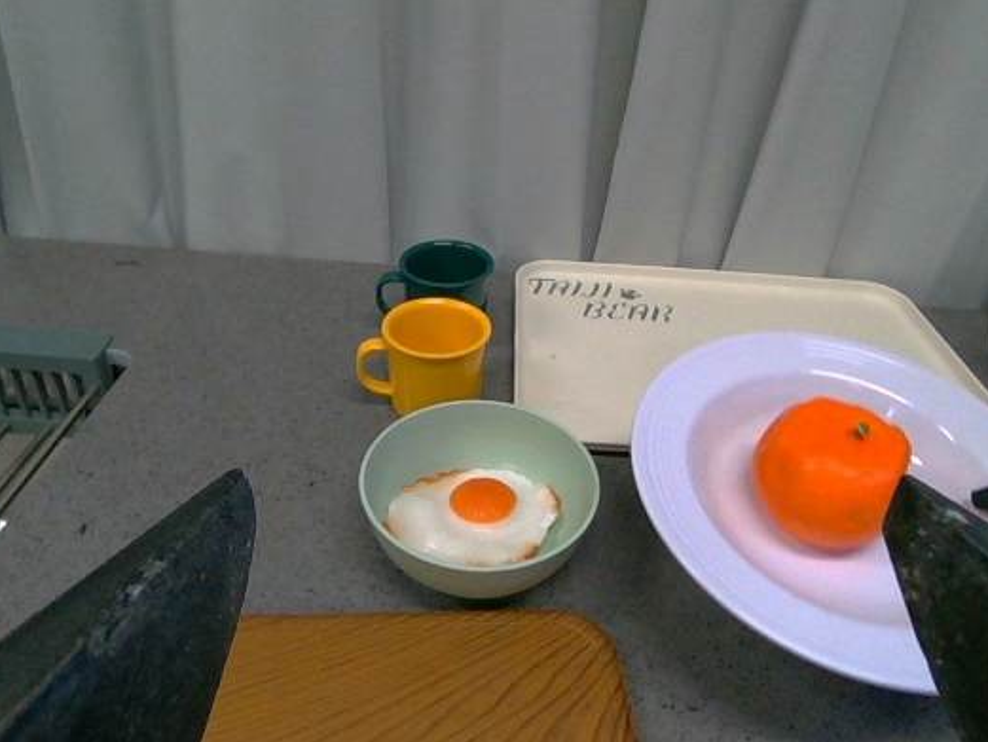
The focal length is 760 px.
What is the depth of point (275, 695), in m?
0.352
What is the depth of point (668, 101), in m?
0.640
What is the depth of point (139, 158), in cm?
71.8
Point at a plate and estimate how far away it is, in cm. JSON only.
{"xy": [729, 558], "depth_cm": 33.8}
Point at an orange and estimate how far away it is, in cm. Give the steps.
Pixel: (829, 462)
Opposite edges: (799, 537), (852, 405)
Span in the image = √((852 - 799)² + (537 - 405)²) = 142 px
Physical span ≈ 7.4 cm
Distance = focal length · physical span / span in the image = 760 · 7.4 / 142 = 39.6 cm
